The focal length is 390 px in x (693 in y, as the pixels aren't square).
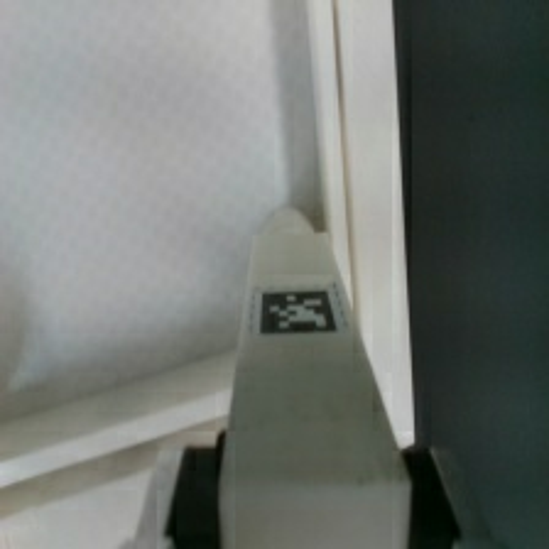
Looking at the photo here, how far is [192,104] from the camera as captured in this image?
0.587 ft

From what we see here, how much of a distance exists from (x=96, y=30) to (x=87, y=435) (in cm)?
10.2

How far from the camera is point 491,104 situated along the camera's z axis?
184mm

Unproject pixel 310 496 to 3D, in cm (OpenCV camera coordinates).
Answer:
(0.5, 2.1, 6.5)

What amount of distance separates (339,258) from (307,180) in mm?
32

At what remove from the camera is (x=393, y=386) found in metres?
0.174

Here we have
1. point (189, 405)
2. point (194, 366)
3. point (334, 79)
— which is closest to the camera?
point (334, 79)

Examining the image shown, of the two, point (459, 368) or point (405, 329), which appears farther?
point (459, 368)

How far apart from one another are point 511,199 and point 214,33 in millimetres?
150

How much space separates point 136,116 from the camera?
0.179 meters

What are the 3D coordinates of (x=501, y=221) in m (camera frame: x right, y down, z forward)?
(0.111, -0.014, 0.194)

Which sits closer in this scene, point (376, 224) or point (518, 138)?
point (376, 224)

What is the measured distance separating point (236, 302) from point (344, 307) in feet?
0.339

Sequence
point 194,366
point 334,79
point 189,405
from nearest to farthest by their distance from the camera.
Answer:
point 334,79 → point 189,405 → point 194,366

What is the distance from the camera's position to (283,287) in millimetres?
104

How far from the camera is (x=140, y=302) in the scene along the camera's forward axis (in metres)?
0.192

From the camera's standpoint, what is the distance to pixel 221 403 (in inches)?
6.83

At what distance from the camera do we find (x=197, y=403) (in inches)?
6.82

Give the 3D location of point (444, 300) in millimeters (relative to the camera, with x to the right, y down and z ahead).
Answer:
(85, 9, 199)

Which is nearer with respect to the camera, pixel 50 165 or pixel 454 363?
pixel 50 165

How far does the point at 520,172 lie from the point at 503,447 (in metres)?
0.085

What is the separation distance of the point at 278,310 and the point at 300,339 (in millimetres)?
10

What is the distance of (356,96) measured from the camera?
0.504 ft
